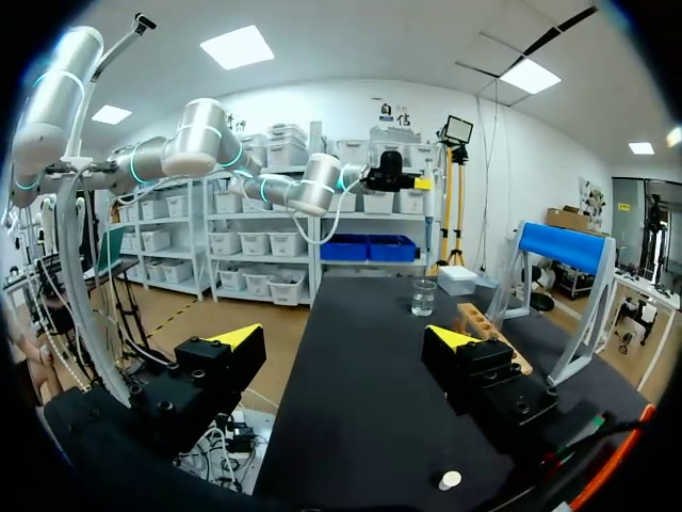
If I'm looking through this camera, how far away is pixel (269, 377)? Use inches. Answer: ~47.7 inches.
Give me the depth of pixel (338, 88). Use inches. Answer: ~86.4 inches.
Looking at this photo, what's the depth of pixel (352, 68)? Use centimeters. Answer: ~195.7 centimeters.
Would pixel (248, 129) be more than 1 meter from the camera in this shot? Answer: Yes.
